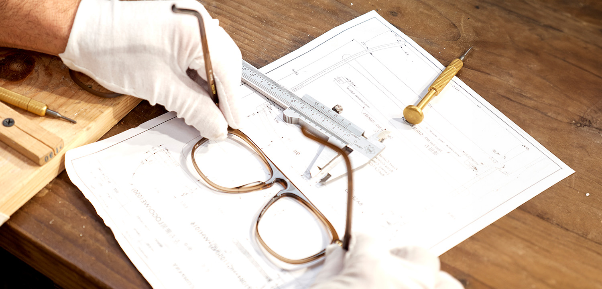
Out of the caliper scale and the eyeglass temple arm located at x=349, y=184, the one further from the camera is the caliper scale.
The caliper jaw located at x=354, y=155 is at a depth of 37.9 cm.
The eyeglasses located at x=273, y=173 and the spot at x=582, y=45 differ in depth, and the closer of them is the eyeglasses located at x=273, y=173.
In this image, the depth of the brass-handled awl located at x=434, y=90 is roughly 41.5 cm.
